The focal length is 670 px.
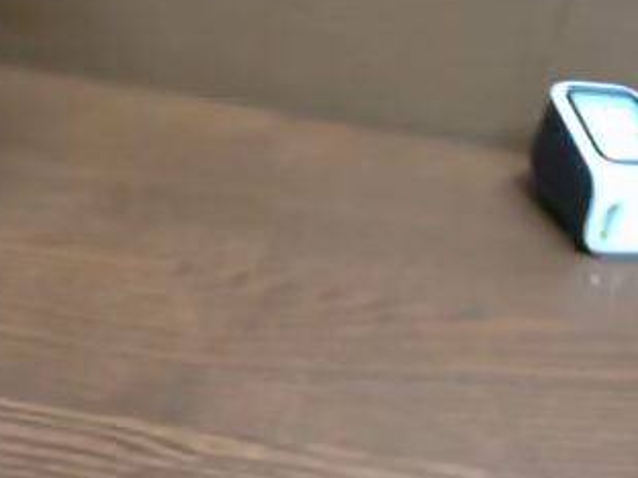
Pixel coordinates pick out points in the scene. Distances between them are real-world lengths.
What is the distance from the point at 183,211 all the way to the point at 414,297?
0.537ft

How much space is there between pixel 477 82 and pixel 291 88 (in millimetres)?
169

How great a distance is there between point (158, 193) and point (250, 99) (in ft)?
0.63

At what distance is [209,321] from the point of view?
1.183 ft

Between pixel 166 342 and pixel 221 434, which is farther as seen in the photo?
pixel 166 342

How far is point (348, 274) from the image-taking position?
1.365 ft

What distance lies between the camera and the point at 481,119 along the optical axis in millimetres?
611

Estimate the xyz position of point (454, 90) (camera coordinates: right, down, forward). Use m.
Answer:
(0.123, -0.135, 0.599)

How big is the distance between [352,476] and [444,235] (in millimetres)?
220

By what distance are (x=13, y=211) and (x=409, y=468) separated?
0.29 metres

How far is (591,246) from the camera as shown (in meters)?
0.47

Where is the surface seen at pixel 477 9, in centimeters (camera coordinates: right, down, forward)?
(13.5, -19.6, 55.8)

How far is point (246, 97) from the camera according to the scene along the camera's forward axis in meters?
0.62

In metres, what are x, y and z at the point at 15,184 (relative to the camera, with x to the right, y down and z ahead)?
(-0.205, -0.037, 0.445)

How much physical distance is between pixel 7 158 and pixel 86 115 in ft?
0.31

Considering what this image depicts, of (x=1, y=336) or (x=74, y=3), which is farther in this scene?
(x=74, y=3)

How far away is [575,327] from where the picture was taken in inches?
15.90

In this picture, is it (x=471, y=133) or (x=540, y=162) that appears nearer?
(x=540, y=162)

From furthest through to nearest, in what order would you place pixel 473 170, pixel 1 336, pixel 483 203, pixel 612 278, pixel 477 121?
1. pixel 477 121
2. pixel 473 170
3. pixel 483 203
4. pixel 612 278
5. pixel 1 336

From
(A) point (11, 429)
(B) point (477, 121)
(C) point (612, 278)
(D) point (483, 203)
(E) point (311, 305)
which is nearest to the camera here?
(A) point (11, 429)

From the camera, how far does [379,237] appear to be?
1.495 feet

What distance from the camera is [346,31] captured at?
579 millimetres

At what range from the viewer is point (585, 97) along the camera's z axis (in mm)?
503
